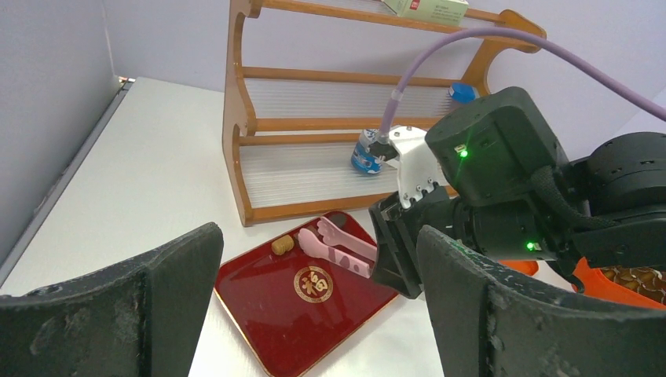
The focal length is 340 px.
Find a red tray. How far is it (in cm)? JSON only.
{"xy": [294, 320], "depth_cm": 43.1}
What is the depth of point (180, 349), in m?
0.109
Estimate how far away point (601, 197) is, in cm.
20.4
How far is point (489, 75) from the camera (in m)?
0.741
